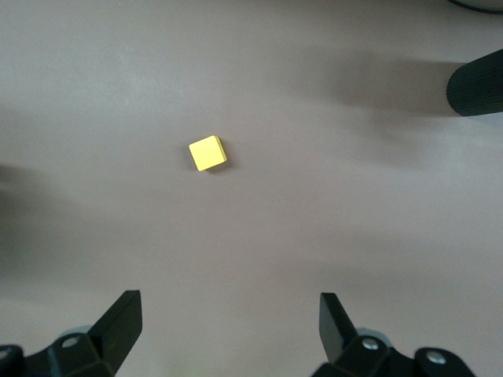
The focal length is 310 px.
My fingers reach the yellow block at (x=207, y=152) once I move 6.5 cm to the left, 8.1 cm up and 37.8 cm forward.
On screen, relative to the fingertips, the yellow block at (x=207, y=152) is higher.
